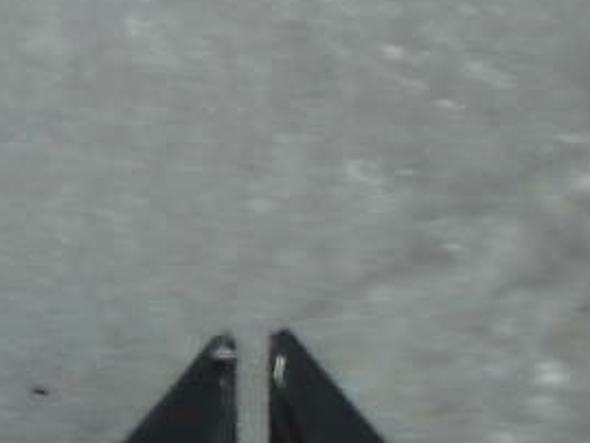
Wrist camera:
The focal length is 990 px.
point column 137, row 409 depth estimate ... 26 centimetres
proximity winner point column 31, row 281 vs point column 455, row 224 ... Point column 31, row 281
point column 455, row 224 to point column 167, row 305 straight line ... 12 centimetres
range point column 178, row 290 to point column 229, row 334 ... 2 centimetres
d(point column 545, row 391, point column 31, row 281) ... 16 centimetres
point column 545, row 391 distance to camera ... 31 centimetres
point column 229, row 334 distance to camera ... 29 centimetres
